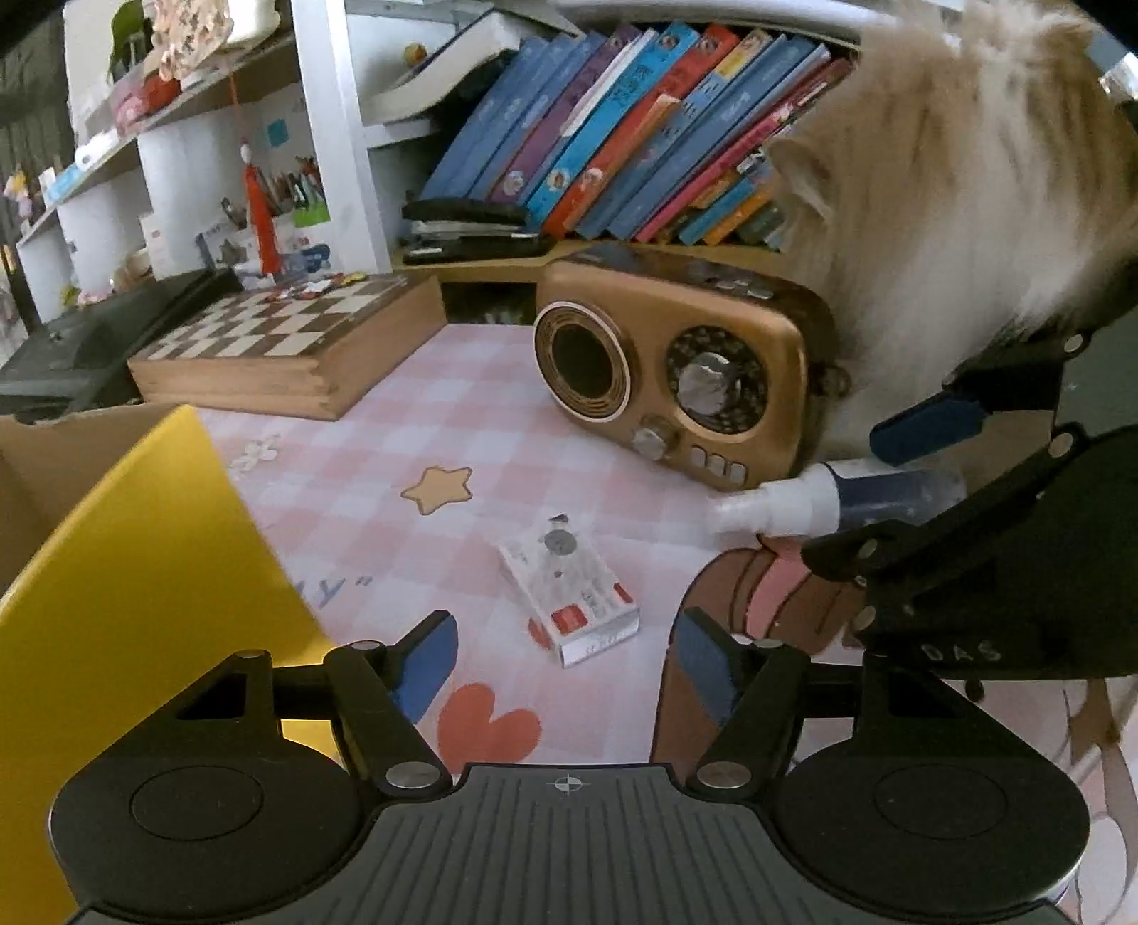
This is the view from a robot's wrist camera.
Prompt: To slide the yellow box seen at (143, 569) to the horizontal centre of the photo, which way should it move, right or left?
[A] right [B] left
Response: A

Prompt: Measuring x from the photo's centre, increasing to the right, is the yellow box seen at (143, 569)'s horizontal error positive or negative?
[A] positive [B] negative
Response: B

